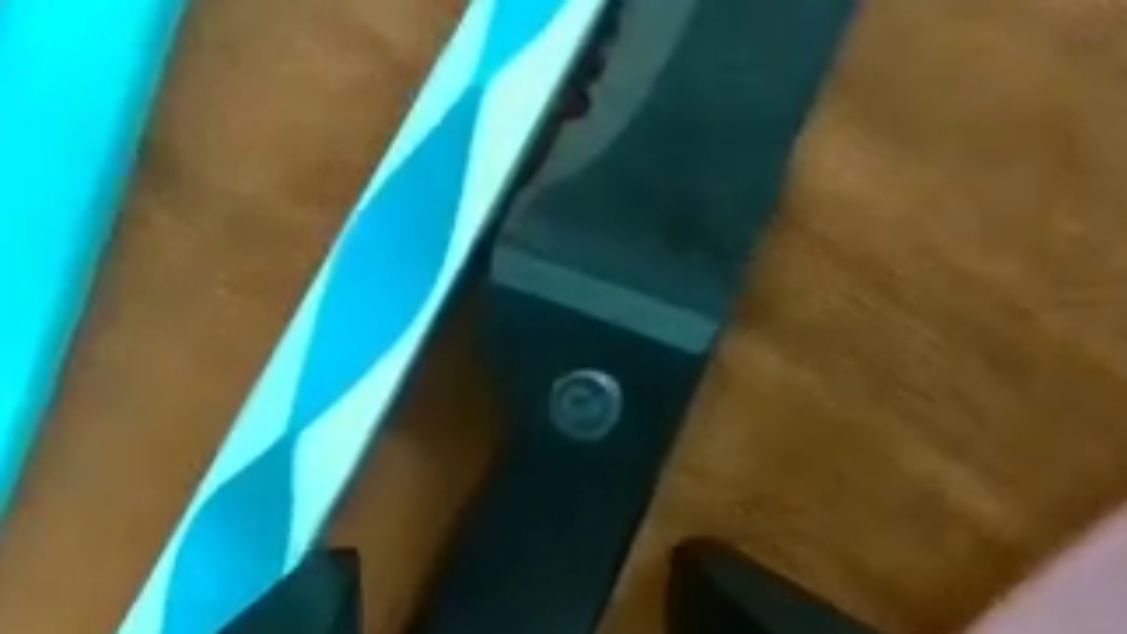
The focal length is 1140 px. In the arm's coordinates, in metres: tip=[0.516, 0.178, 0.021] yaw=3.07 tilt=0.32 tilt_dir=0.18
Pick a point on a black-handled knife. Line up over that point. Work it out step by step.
Black-handled knife: at (614, 359)
Where the gripper would land: (518, 586)
Gap right in the picture ≈ 0.008 m
Gap up in the picture ≈ 0.026 m
Picture right, in the arm's axes = (cos(yaw), sin(yaw)) = (cos(3.07), sin(3.07)) = (-0.997, 0.072)
Picture up, in the arm's axes = (-sin(yaw), cos(yaw)) = (-0.072, -0.997)
Move = gap right · picture right + gap up · picture up = 0.008 · (-0.997, 0.072) + 0.026 · (-0.072, -0.997) = (-0.010, -0.025) m
Goal = tip + move = (0.516, 0.178) + (-0.010, -0.025) = (0.506, 0.153) m
Length of the move = √((-0.010)² + (-0.025)²) = 0.027 m
Lined up before the move (within 0.02 m)? 0.027 ≥ 0.02, so no
